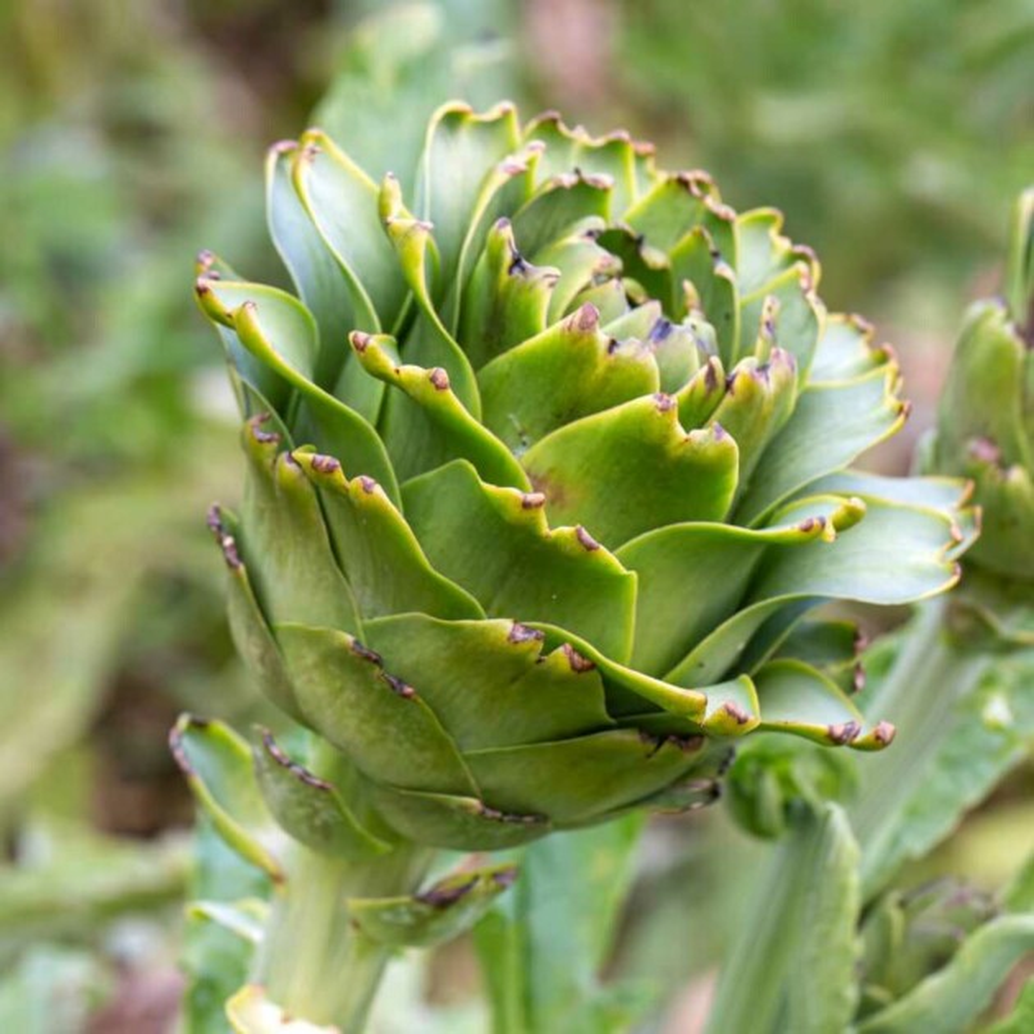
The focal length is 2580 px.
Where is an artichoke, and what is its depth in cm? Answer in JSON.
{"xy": [550, 484], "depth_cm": 32.8}
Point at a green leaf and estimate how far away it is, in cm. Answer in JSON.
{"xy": [836, 575], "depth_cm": 34.4}
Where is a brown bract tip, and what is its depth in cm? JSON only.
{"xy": [291, 764], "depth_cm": 35.6}
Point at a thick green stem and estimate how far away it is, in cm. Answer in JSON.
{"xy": [915, 724], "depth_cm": 42.5}
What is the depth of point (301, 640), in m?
0.341
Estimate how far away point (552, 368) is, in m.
0.325
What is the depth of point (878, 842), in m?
0.435
